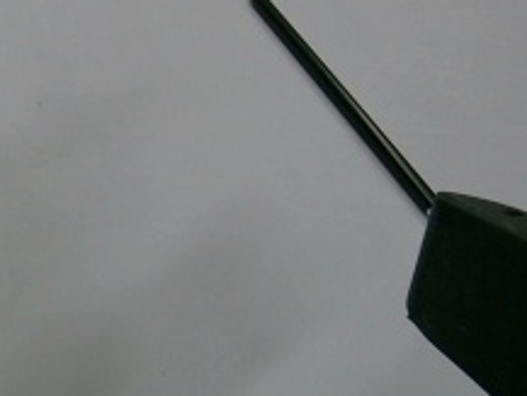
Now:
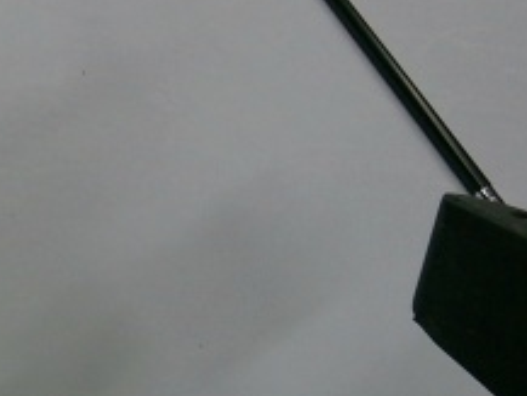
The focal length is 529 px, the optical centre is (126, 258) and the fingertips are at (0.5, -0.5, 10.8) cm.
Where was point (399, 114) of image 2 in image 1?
[354, 142]
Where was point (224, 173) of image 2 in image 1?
[189, 203]
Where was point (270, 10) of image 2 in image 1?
[222, 43]
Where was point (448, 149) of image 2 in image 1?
[401, 173]
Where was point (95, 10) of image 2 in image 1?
[53, 45]
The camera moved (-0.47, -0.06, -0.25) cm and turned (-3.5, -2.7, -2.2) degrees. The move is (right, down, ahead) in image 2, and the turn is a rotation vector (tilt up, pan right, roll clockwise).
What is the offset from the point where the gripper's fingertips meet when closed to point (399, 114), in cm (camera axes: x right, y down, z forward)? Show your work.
Same point in image 1: (354, 142)
Lens distortion: small
Corrected for the turn = (354, 142) rotated by (3.5, 2.7, 2.2) degrees = (393, 114)
Disparity in x = 393 − 399 = -6 px, too small to triangulate
Estimated depth ≈ 19.0 cm
Right of the camera = (x − centre x) × depth / focal length = (399 − 126) × 19.0 / 529 = 9.8 cm
Down from the camera = (y − centre y) × depth / focal length = (114 − 258) × 19.0 / 529 = -5.2 cm
Offset = (right, down, depth) − fingertips = (9.8, -5.2, 19.0) − (0.5, -0.5, 10.8) = (9.3, -4.7, 8.2) cm
Is that point where the fingertips would close? no
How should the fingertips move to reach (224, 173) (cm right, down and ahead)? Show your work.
Same point in image 1: (189, 203)
Lens distortion: small
Corrected for the turn = (189, 203) rotated by (3.5, 2.7, 2.2) degrees = (218, 173)
Disparity in x = 218 − 224 = -6 px, too small to triangulate
Estimated depth ≈ 17.8 cm
Right of the camera = (x − centre x) × depth / focal length = (224 − 126) × 17.8 / 529 = 3.3 cm
Down from the camera = (y − centre y) × depth / focal length = (173 − 258) × 17.8 / 529 = -2.9 cm
Offset = (right, down, depth) − fingertips = (3.3, -2.9, 17.8) − (0.5, -0.5, 10.8) = (2.8, -2.4, 7.0) cm
Is that point where the fingertips would close? no
